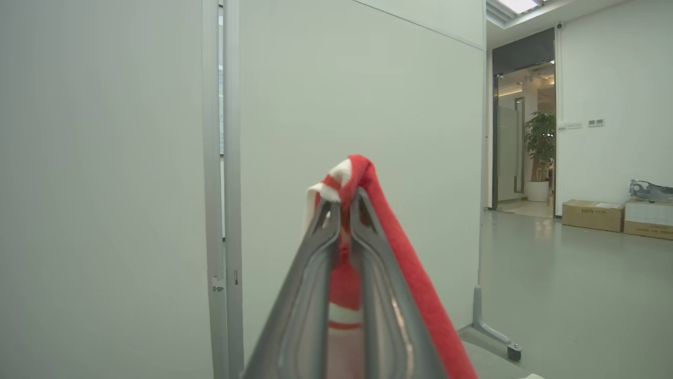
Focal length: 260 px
**What is the distance between the camera and the spot at (192,162), in meters?**
0.550 m

**Which of the spot at (560,31) and the spot at (467,261) is the camera farther from?**
The spot at (560,31)

**Tell me how far into the scene the spot at (578,160) sits, measured from the camera. (in meters)**
3.319 m

